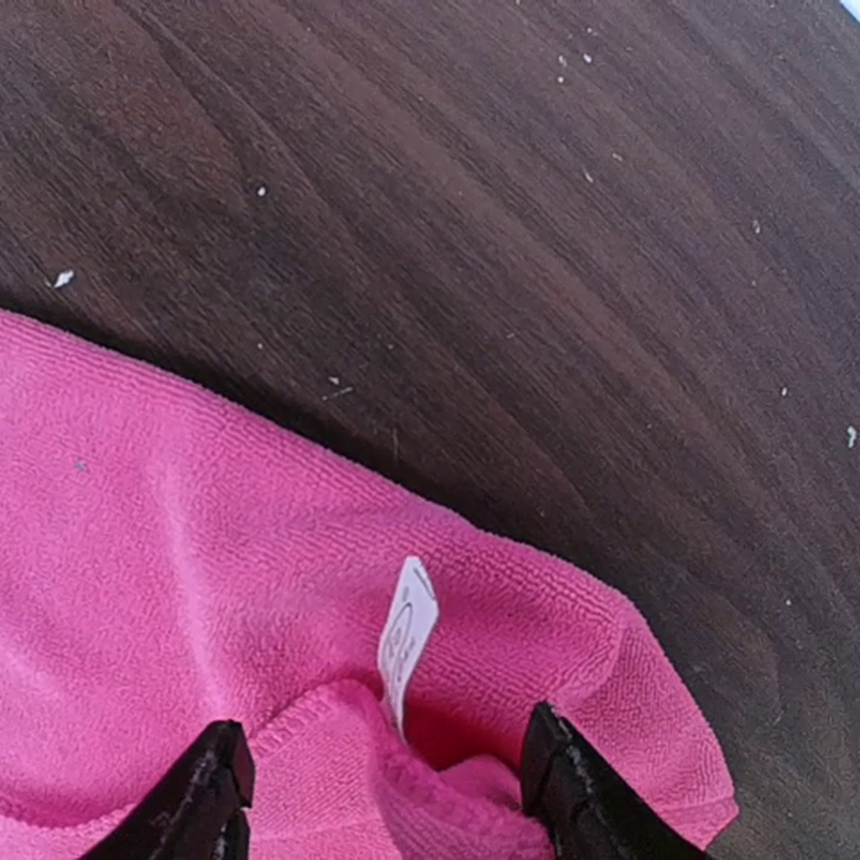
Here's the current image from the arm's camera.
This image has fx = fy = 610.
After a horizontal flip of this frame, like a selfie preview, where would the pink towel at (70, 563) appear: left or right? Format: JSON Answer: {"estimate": "right"}
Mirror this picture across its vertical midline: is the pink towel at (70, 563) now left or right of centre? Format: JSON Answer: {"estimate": "right"}
